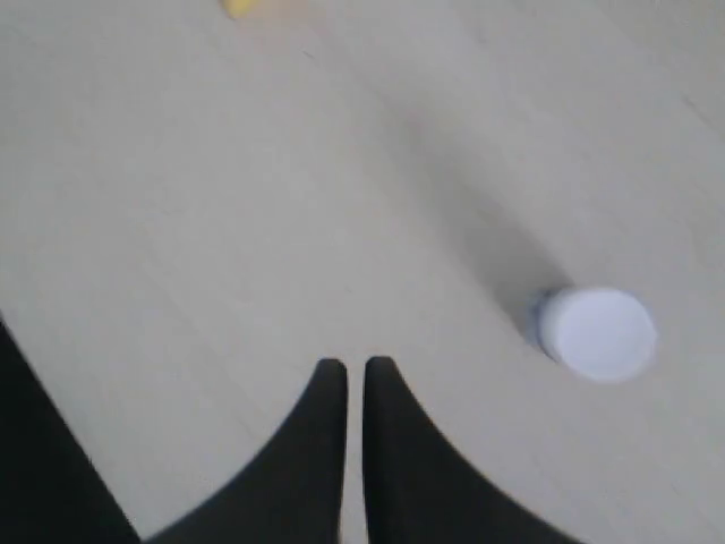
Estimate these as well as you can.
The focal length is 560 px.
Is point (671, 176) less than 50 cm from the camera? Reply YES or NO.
YES.
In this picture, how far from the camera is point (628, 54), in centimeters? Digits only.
29.4
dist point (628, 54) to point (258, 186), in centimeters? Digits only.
20.8
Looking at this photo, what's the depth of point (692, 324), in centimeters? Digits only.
27.5
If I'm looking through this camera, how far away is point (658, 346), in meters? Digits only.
0.276
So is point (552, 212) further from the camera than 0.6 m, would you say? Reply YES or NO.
NO.
